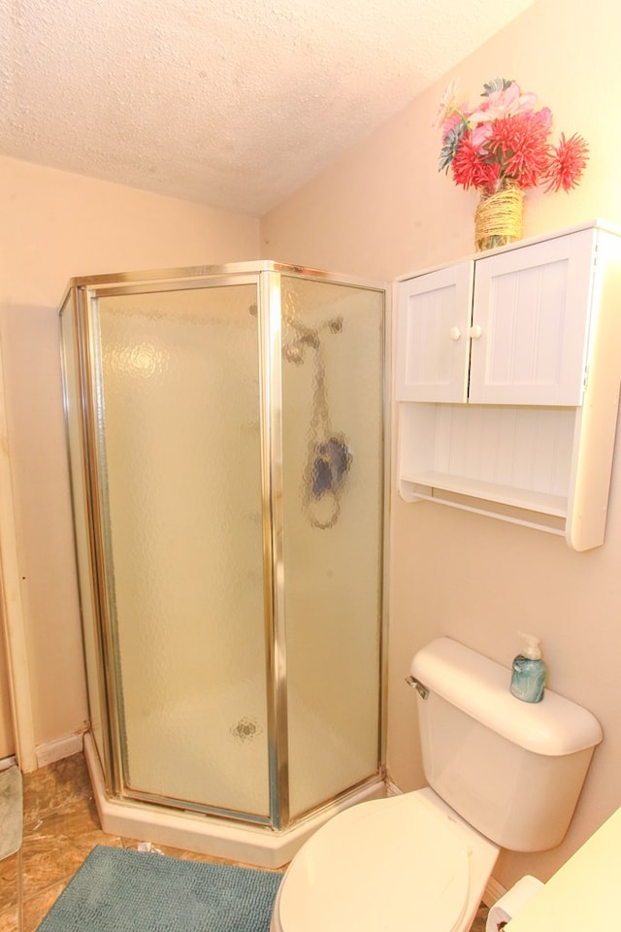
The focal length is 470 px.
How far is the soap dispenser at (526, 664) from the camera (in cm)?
111.2
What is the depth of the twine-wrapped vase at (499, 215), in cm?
105.4
